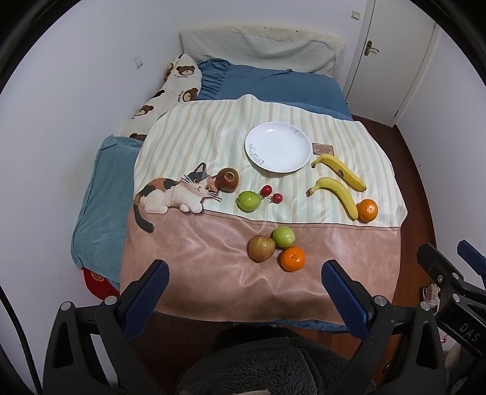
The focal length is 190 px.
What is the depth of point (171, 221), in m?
0.39
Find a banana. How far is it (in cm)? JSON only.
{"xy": [328, 159], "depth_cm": 44.5}
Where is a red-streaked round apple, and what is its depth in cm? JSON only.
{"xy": [262, 247], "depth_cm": 35.2}
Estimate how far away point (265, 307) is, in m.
0.34
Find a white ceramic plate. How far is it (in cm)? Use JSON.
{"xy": [277, 147], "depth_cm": 50.0}
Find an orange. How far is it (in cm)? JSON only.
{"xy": [292, 258], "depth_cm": 34.4}
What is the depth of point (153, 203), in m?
0.41
